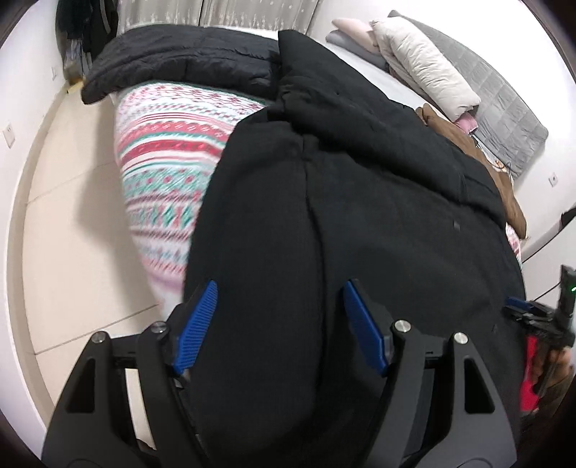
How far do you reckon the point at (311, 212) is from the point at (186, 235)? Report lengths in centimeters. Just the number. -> 9.0
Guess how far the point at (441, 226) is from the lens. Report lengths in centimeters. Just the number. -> 19.8
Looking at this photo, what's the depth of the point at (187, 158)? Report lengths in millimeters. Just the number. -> 176
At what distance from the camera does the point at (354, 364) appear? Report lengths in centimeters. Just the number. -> 10.3
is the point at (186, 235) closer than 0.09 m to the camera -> no
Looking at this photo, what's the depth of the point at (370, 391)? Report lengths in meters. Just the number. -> 0.094
